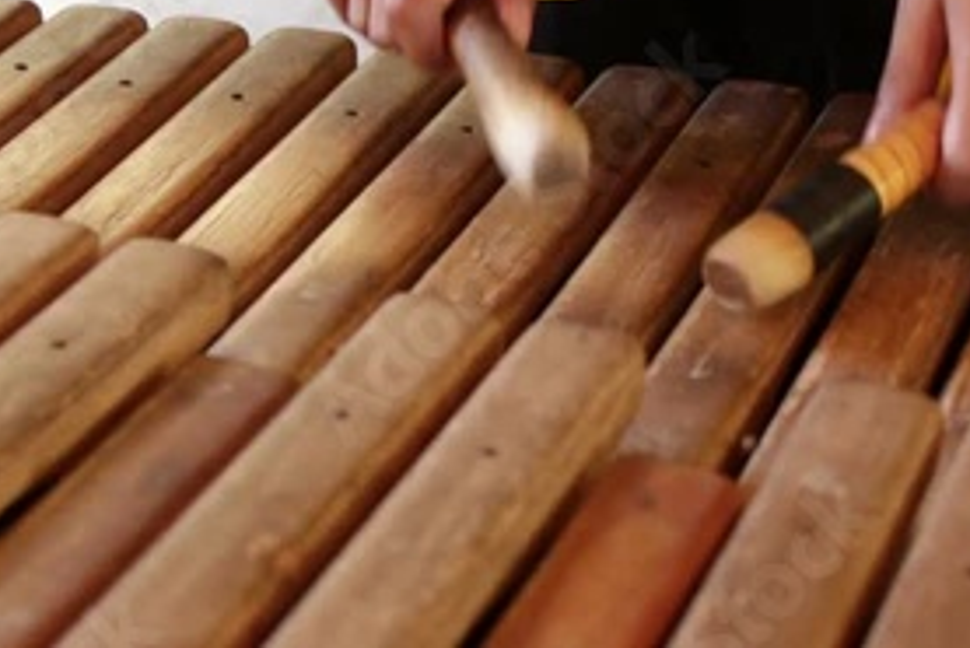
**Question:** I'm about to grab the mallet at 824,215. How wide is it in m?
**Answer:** roughly 0.03 m

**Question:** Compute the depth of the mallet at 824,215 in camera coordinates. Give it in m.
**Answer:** roughly 1.43 m

